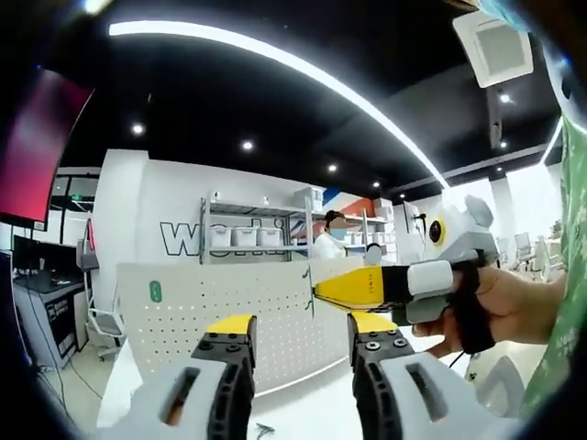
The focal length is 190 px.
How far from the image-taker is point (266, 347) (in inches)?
15.91

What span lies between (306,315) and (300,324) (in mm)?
32

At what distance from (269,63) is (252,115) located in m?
0.90

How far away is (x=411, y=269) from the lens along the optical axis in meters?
0.11

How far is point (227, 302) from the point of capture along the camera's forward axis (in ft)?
1.24

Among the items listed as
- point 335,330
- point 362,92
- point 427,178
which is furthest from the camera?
point 427,178

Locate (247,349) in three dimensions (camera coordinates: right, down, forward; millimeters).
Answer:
(-24, 58, 74)

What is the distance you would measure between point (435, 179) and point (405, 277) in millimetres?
5435

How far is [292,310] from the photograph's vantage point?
1.525 ft

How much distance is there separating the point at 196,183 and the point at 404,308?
9.905ft

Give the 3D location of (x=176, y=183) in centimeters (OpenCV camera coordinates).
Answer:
(-178.3, -59.3, 238.9)

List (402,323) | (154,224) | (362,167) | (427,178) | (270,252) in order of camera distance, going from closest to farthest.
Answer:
(402,323) < (154,224) < (270,252) < (362,167) < (427,178)

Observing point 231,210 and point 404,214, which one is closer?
point 404,214

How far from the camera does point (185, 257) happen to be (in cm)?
232.7

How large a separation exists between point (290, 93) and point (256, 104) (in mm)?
483

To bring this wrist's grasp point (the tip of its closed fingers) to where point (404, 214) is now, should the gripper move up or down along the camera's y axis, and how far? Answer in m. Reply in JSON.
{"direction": "up", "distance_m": 0.160}

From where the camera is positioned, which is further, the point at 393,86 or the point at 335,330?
the point at 393,86

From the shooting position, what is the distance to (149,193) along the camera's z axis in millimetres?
2128

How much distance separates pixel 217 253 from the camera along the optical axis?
2618mm

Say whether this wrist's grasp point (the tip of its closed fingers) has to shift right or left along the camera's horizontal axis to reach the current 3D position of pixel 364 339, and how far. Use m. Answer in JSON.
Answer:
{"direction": "right", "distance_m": 0.034}

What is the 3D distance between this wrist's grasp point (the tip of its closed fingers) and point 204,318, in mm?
327

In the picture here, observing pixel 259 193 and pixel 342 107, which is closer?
pixel 342 107

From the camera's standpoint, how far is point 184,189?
8.077 feet

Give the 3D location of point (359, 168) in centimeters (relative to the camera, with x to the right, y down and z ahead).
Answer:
(132.6, -121.2, 392.0)

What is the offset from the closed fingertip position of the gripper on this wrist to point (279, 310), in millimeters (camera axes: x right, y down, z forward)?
(-45, 161, 320)

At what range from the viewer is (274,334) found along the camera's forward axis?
425 millimetres

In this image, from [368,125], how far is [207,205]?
2574 mm
